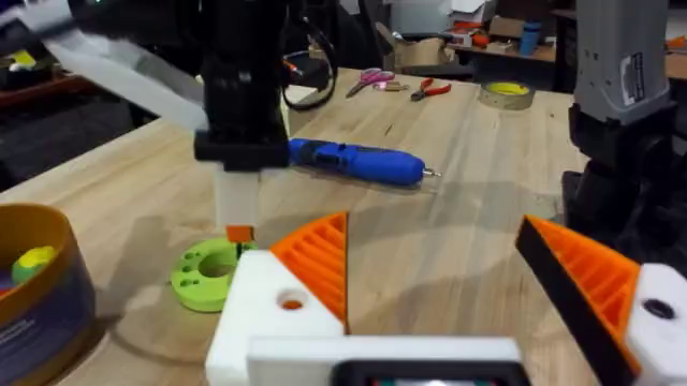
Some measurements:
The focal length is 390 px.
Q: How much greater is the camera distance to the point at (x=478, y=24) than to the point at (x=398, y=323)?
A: Just about 1696 millimetres.
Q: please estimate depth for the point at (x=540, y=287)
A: That's 381 millimetres.
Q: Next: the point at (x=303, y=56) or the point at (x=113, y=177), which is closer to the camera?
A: The point at (x=113, y=177), by the look of it.
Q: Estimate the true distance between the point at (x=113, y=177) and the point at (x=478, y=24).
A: I'd say 2015 millimetres.
